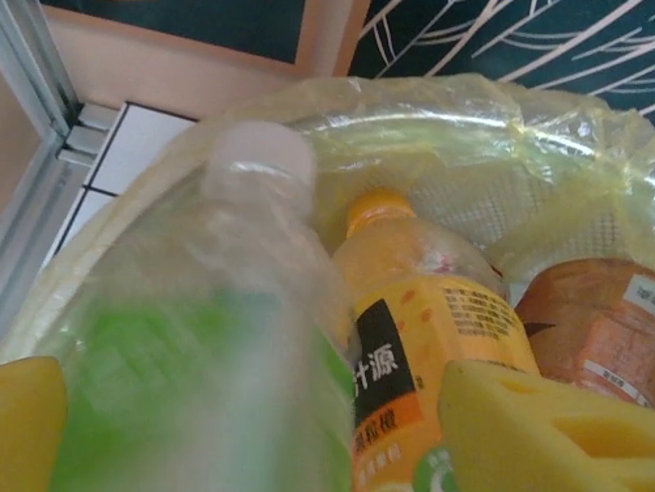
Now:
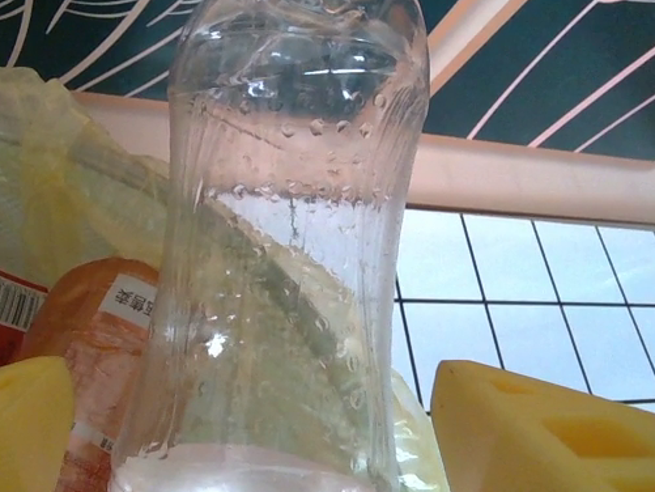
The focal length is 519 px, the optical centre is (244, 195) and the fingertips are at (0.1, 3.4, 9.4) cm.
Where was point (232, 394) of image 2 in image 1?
out of view
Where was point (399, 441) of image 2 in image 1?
out of view
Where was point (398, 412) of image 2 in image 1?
out of view
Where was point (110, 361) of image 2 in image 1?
[642, 343]
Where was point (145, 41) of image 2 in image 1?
[562, 72]
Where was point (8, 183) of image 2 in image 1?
[548, 183]
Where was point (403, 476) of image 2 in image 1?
out of view
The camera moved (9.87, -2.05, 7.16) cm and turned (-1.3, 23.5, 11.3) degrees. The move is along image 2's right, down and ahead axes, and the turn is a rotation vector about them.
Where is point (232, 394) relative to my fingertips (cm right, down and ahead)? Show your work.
In image 1: out of view, so can't triangulate
Depth ≈ 10.8 cm
Right of the camera = (x - centre x) × depth / focal length = (232 - 244) × 10.8 / 519 = -0.2 cm
Down from the camera = (y - centre y) × depth / focal length = (394 - 195) × 10.8 / 519 = 4.1 cm
From the fingertips = (right, down, depth) - fingertips = (-0.2, 4.1, 10.8) - (0.1, 3.4, 9.4) = (-0.3, 0.7, 1.4) cm
If I closed now, would that point be between the fingertips? maybe
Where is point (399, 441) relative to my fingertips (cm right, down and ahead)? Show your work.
In image 1: out of view, so can't triangulate
Depth ≈ 13.7 cm
Right of the camera = (x - centre x) × depth / focal length = (399 - 244) × 13.7 / 519 = 4.1 cm
Down from the camera = (y - centre y) × depth / focal length = (441 - 195) × 13.7 / 519 = 6.5 cm
From the fingertips = (right, down, depth) - fingertips = (4.1, 6.5, 13.7) - (0.1, 3.4, 9.4) = (4.0, 3.1, 4.3) cm
If I closed now, would that point be between the fingertips? no
